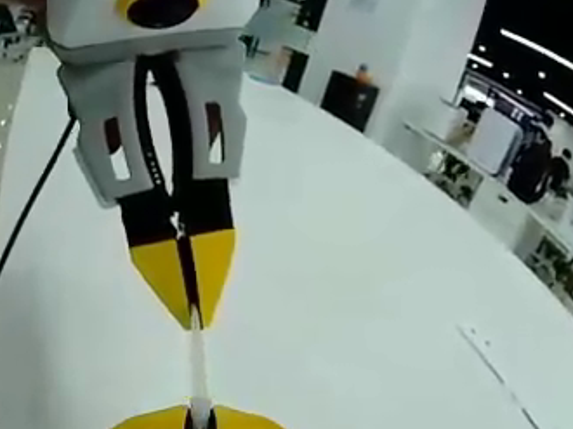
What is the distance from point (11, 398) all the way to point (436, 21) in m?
3.192

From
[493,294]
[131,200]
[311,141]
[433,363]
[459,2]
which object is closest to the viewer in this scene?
[131,200]

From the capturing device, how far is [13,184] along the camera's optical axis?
0.384m

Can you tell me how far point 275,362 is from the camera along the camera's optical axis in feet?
1.077

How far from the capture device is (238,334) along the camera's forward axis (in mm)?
340

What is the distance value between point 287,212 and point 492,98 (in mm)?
5464

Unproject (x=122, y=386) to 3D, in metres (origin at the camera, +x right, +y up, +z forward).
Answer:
(-0.121, -0.135, 0.240)

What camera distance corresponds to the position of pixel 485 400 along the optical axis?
38.6 centimetres

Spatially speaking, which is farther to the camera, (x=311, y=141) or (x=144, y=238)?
(x=311, y=141)

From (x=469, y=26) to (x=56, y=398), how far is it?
11.911ft

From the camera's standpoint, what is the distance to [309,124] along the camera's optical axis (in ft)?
4.073

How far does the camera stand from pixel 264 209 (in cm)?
58.0

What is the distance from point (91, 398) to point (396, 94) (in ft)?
9.240

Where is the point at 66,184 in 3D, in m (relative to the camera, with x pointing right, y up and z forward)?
(-0.295, 0.043, 0.433)

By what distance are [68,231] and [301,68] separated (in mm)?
3310

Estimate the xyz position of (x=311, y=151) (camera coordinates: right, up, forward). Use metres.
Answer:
(0.069, 0.161, 0.947)

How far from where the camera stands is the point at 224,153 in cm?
17.0

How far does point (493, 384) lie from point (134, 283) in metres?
0.492

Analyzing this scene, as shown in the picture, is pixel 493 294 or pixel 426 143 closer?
pixel 493 294

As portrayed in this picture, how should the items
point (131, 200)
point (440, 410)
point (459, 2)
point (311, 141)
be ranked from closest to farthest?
point (131, 200)
point (440, 410)
point (311, 141)
point (459, 2)

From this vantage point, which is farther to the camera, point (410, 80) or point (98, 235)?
point (410, 80)

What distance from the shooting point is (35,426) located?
17.7 cm

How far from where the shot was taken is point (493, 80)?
4.689 metres
